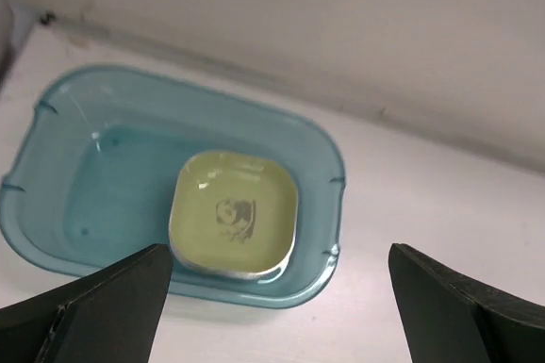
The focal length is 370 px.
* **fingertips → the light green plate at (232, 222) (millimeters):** 317
